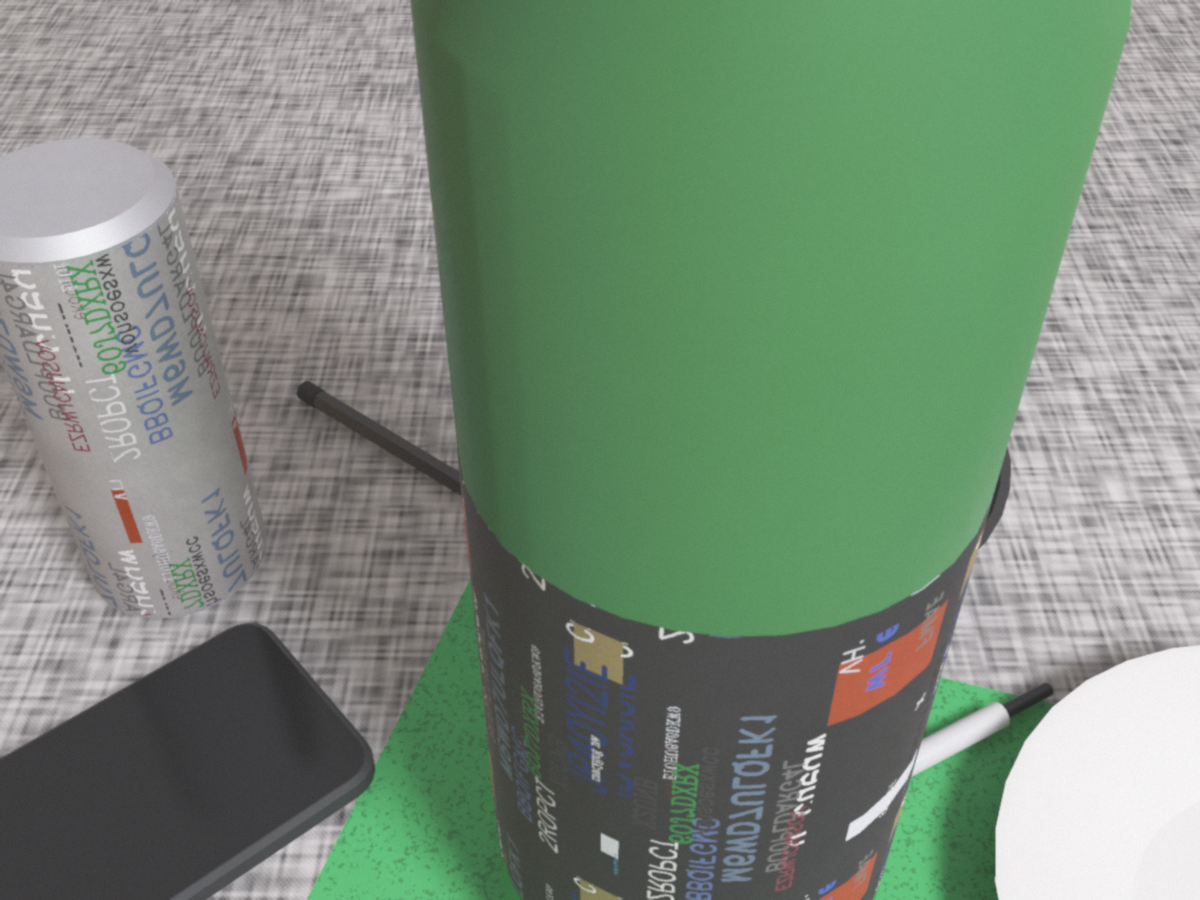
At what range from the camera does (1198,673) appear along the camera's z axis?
34.6 centimetres

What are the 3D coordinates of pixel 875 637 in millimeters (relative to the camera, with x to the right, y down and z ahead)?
(40, 27, 189)

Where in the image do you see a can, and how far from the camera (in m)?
(124, 376), 0.320 m

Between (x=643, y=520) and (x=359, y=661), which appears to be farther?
(x=359, y=661)

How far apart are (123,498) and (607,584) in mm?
209

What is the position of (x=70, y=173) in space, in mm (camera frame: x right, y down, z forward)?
(-129, -67, 314)

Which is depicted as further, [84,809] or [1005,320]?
[84,809]

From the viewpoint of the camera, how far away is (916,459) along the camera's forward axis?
0.540ft

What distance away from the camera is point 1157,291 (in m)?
0.504

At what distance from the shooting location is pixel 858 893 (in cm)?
25.6

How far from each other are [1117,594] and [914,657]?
0.713 ft

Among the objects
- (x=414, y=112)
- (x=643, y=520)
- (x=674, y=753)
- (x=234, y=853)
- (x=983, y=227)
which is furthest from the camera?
(x=414, y=112)

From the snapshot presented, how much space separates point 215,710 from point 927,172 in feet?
0.903

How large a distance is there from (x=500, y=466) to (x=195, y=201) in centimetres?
41.7

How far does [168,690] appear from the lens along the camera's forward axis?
0.354 meters

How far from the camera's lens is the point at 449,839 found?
1.083ft

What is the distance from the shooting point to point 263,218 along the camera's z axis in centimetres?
54.2

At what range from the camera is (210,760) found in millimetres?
338

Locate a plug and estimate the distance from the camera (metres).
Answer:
(975, 727), 0.347 metres
